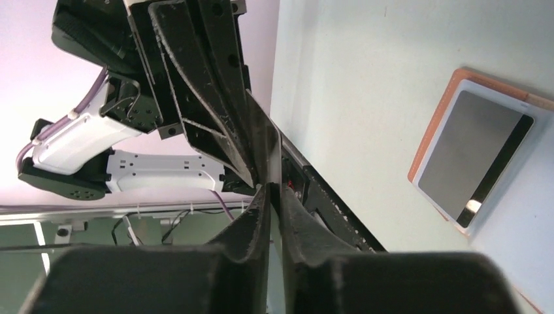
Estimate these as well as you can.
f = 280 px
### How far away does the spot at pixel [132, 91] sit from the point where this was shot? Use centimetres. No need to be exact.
29 centimetres.

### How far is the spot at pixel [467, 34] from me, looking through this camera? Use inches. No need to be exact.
8 inches.

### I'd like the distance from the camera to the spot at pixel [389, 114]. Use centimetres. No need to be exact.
29 centimetres.

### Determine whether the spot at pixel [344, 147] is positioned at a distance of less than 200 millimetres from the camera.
No.

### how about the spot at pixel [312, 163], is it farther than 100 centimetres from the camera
No.

